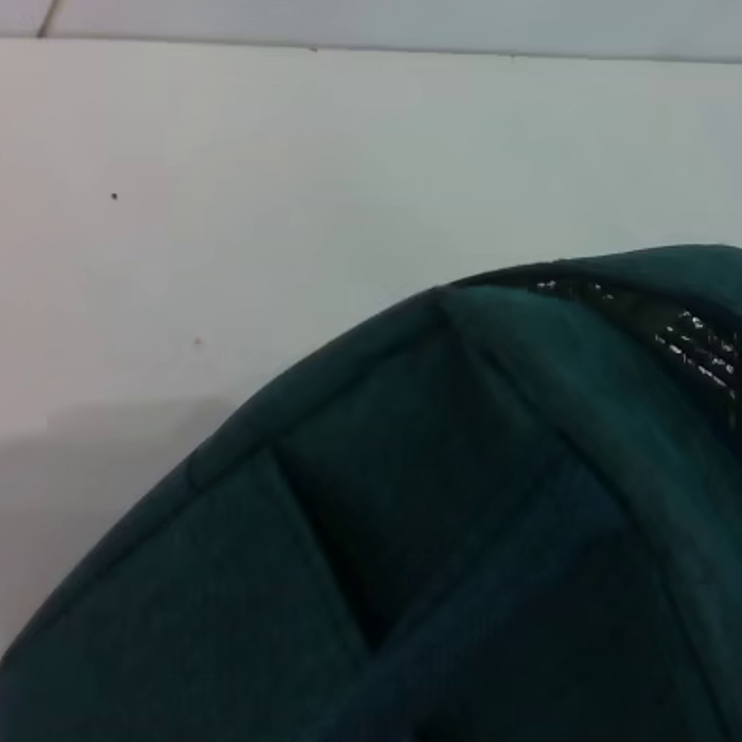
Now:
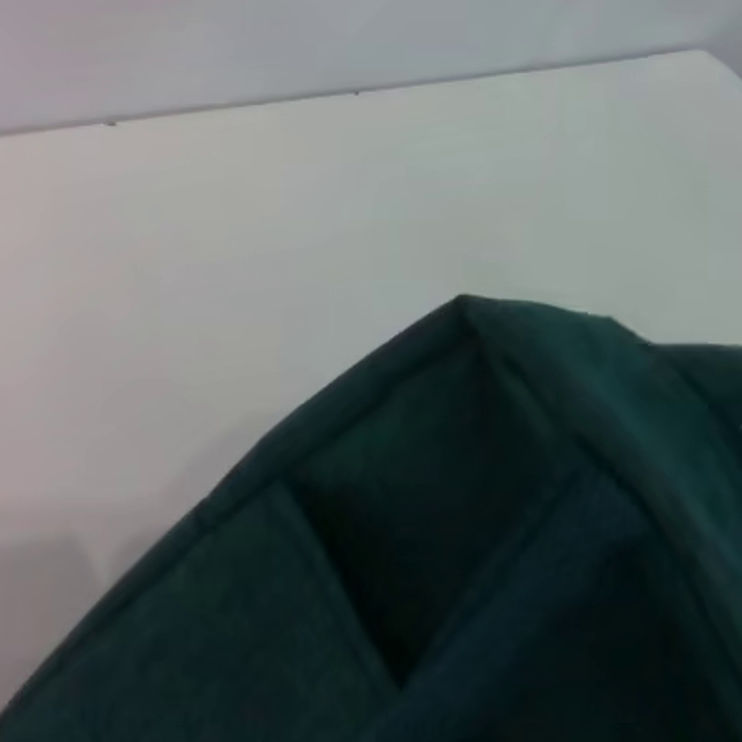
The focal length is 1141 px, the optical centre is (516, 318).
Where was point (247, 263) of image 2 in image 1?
[411, 187]
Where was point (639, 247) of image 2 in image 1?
out of view
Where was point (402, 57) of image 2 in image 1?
[561, 28]
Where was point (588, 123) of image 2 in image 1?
[714, 117]
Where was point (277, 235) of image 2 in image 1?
[437, 167]
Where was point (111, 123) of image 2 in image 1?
[310, 46]
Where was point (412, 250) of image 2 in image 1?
[549, 202]
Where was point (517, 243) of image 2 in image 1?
[640, 212]
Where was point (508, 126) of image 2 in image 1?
[642, 107]
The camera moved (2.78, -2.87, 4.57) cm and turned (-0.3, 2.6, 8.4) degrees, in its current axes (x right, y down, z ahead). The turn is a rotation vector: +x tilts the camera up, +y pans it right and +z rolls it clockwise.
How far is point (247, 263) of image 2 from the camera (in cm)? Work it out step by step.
In image 1: (411, 187)
Lens distortion: small
Corrected for the turn = (411, 187) rotated by (0.3, -2.6, -8.4) degrees = (340, 201)
Shift in x = 340 - 247 = 93 px
Pixels from centre = 340 - 516 = -176 px
Depth = (focal length * move right - pixels from centre * move ahead) / shift = (1141 * 2.78 - (-176) * 4.57) / 93 = (3171.98 - (-804.32)) / 93 = 3976.3 / 93 = 42.8 cm
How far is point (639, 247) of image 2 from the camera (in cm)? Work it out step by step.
In image 1: out of view, so can't triangulate
Estimated depth ~ 59.8 cm
